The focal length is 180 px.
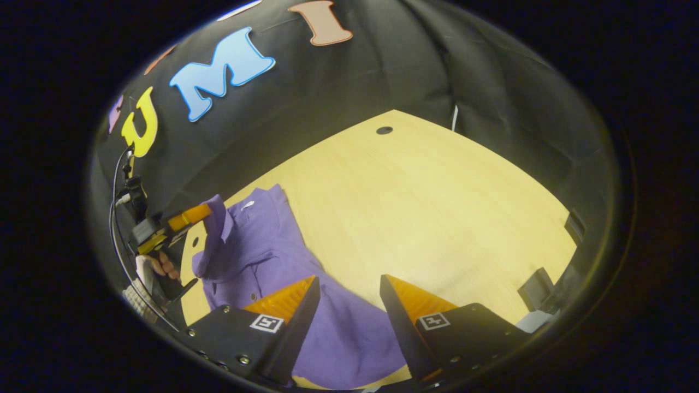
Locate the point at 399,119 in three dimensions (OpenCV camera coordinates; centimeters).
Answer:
(17.3, -32.5, 53.9)

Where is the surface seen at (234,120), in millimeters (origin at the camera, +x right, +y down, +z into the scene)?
(-375, -294, 421)

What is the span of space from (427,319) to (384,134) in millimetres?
529

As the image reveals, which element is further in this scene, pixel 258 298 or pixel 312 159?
pixel 312 159

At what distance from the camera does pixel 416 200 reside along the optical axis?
0.993ft

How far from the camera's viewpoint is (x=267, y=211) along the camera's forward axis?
1.320 ft

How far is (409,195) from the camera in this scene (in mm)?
314

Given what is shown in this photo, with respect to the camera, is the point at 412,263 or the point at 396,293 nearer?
the point at 396,293

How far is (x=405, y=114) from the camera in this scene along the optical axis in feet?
1.81

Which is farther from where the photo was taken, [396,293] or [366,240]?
[366,240]

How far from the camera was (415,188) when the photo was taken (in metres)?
0.32

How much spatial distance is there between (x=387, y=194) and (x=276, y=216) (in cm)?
25.1

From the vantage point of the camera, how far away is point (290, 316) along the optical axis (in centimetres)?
7.6

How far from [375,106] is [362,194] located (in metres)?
0.46

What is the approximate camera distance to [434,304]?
0.08 meters

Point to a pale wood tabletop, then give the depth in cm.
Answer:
(437, 207), 27.6 cm

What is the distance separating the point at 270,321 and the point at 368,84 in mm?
703

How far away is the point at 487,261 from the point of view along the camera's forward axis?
0.18m
